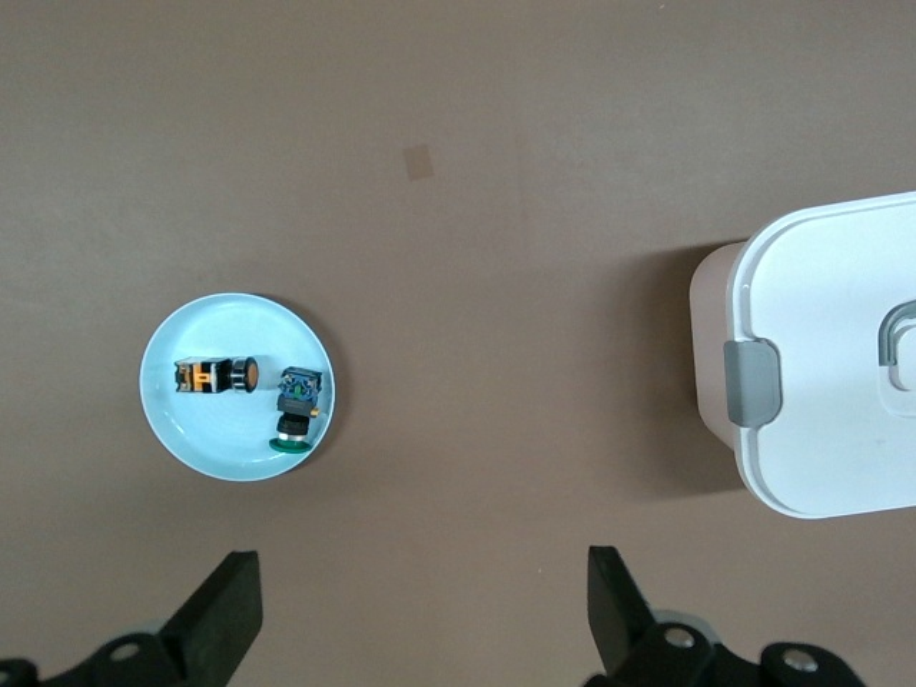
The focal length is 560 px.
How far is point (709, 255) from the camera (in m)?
0.52
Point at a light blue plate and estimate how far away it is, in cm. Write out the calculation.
Position in the image: (218, 432)
Edges: (140, 387), (334, 387)
Apparent size = 334 − 140 = 194 px
True size ≈ 18.4 cm
Depth = focal length × true size ÷ apparent size = 560 × 18.4 ÷ 194 = 53.1 cm
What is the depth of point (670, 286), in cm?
54.3
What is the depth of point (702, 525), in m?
0.58
